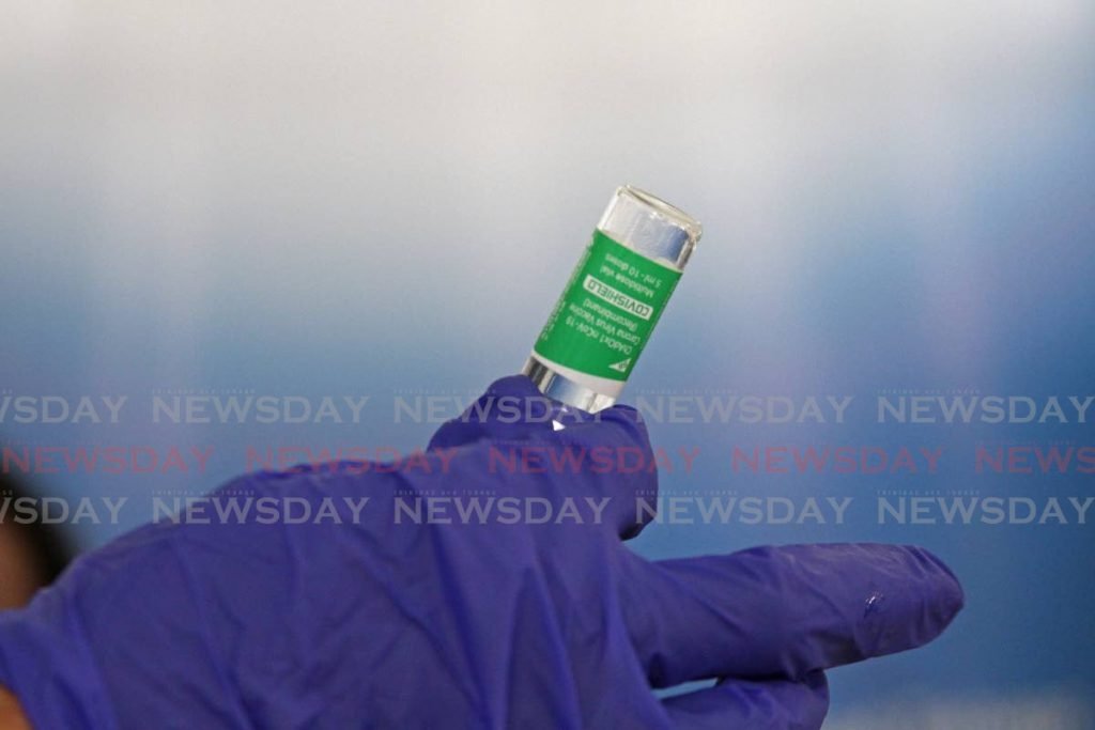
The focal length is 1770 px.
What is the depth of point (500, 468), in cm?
33.3
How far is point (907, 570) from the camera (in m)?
0.360
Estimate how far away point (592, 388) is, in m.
0.349
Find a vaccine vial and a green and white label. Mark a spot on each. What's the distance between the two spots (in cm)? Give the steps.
Vaccine vial: at (613, 301), depth ≈ 34.2 cm
Green and white label: at (606, 310), depth ≈ 34.2 cm
Difference across the image ≈ 0.2 cm
Depth difference = 34.2 - 34.2 = 0.0 cm
Straight-line distance = √(difference across the image² + depth difference²) = √(0.2² + 0.0²) = 0.2 cm
